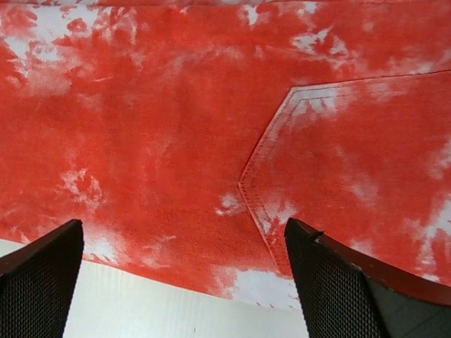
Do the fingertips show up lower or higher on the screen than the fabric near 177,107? In the image, the fingertips appear lower than the fabric near 177,107.
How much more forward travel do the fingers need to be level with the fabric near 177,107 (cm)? 11.4 centimeters along the approach axis.
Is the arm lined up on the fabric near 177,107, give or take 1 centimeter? No.
